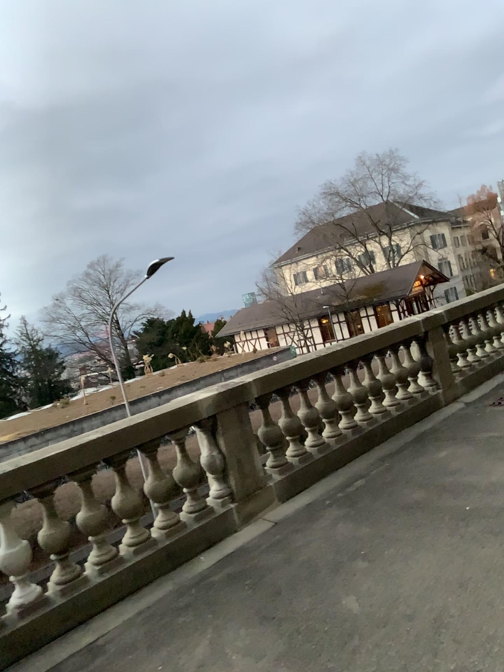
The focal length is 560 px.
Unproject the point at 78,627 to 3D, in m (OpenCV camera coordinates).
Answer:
(-1.03, 1.79, 3.32)

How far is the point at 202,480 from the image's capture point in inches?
167

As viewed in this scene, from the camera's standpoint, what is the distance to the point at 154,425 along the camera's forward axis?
3998mm

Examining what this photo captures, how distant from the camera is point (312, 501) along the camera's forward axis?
4.44 m

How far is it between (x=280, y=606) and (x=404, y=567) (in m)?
0.70

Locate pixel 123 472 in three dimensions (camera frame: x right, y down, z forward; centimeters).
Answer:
(-86, 97, 376)

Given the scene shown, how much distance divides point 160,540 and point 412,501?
1.78 meters

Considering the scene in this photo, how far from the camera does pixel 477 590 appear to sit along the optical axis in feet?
8.63

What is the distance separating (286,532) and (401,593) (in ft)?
4.20

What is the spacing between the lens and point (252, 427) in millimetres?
4598

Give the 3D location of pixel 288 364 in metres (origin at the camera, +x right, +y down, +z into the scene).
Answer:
(0.34, 0.32, 4.91)

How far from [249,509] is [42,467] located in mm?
1715

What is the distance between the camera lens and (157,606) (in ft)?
11.0

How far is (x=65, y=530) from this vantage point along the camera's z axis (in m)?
3.50

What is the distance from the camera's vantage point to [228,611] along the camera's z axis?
10.1 ft

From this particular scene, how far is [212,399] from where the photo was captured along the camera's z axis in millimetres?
4301
